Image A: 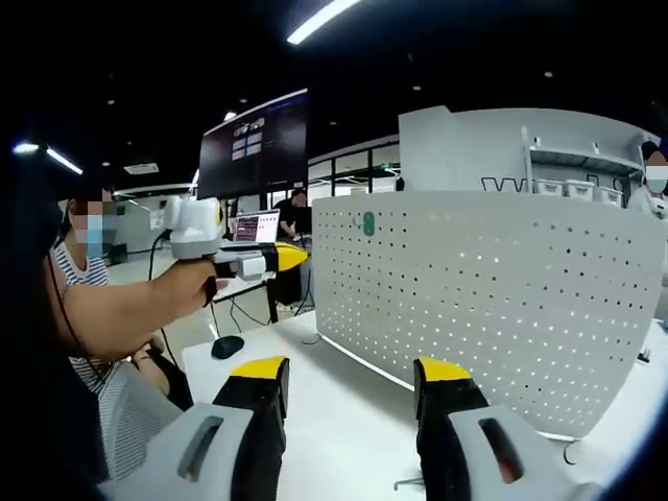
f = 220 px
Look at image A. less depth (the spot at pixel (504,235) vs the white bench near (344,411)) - the spot at pixel (504,235)
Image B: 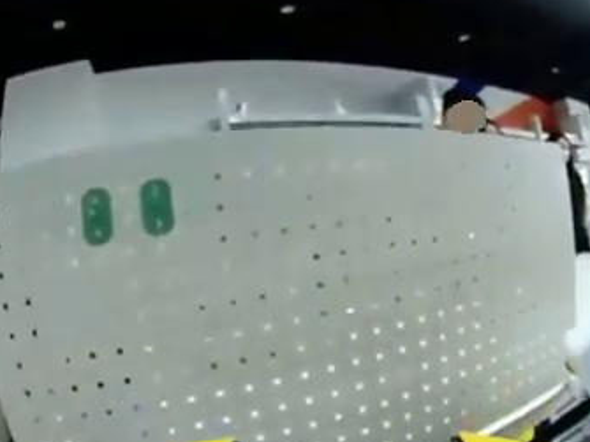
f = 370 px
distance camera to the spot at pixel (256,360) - 30.3 cm
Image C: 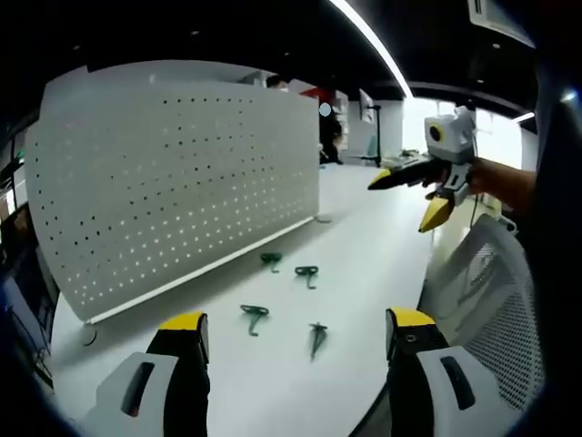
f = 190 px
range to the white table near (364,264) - 37.5 cm
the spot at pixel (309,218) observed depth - 60.0 cm
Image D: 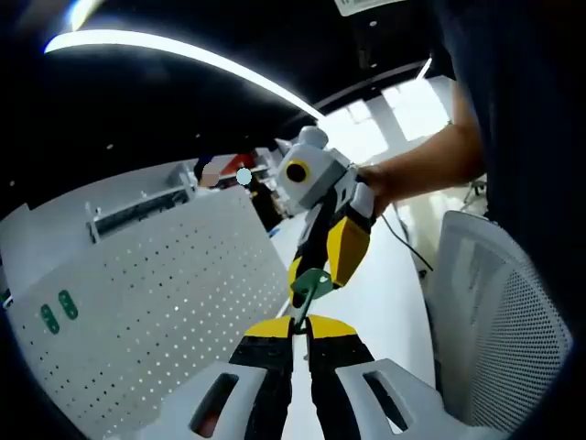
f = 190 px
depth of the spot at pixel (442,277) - 25.3 cm
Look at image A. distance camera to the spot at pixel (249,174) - 68.9 cm
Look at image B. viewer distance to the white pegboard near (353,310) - 33.0 cm
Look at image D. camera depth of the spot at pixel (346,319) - 37.2 cm
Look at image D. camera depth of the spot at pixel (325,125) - 508.2 cm
